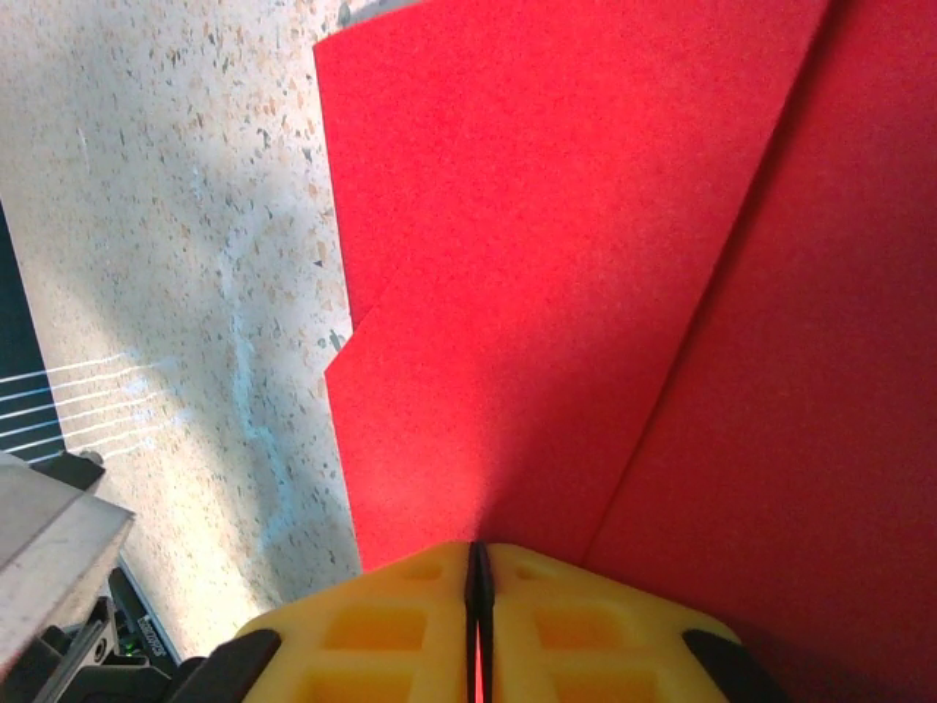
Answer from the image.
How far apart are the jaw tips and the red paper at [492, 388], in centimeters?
approx 3 cm
